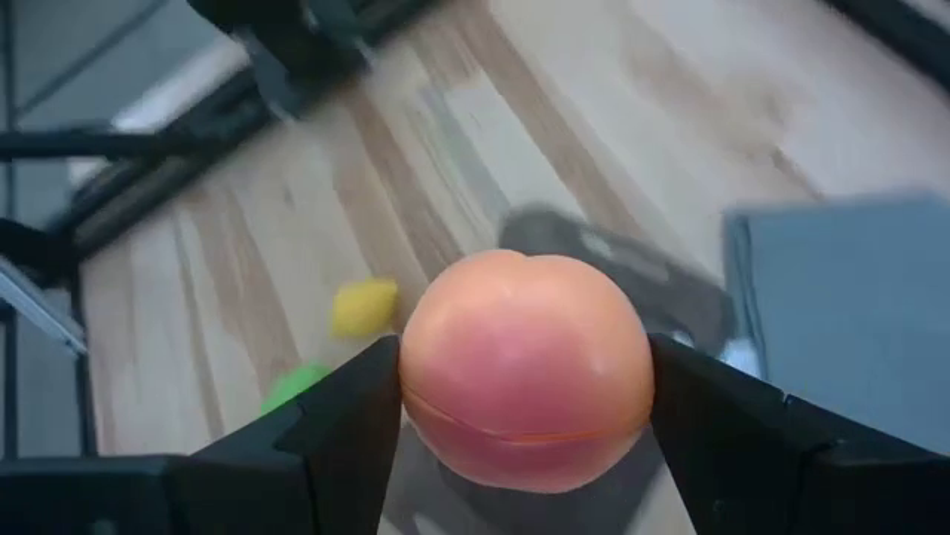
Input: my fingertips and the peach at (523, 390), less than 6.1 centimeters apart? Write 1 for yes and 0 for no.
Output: 1
